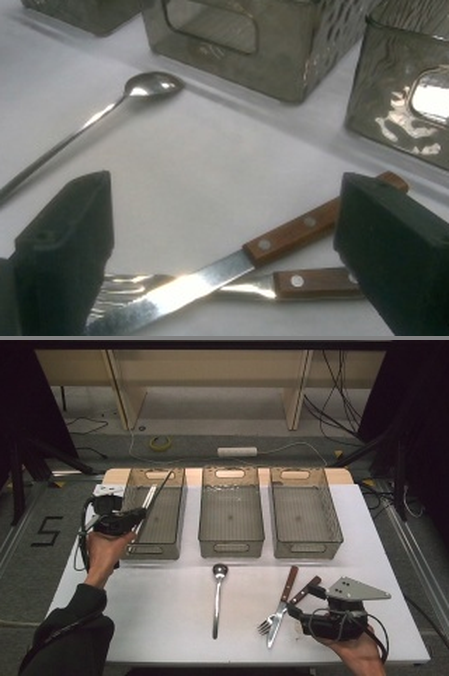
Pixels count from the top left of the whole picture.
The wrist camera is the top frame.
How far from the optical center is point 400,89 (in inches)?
8.25

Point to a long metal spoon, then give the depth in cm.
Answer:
(77, 132), 26.2 cm

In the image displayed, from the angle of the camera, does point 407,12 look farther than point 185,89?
No

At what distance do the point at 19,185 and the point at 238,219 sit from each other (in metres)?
0.148

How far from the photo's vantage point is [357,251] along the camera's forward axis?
94mm

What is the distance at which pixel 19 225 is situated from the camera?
0.214 meters

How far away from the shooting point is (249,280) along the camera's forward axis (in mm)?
182

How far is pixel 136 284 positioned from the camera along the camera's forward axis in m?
0.186

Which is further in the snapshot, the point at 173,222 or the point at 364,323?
the point at 173,222

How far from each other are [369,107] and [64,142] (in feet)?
0.664

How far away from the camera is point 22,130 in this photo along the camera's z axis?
0.272 m

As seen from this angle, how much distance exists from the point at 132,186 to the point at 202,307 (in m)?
0.090

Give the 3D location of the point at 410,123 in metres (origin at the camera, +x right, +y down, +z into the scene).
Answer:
(0.104, -0.025, 0.219)

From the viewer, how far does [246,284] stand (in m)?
0.181

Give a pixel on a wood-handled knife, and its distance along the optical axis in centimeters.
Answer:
(196,282), 18.1 centimeters

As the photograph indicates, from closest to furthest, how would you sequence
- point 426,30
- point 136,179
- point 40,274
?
point 40,274 → point 136,179 → point 426,30

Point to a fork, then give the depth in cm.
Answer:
[308,284], 17.6 cm

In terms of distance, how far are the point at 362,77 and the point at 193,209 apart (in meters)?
0.123

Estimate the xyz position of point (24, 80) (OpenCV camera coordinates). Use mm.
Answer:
(-178, -78, 314)

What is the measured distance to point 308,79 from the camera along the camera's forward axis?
26.0cm
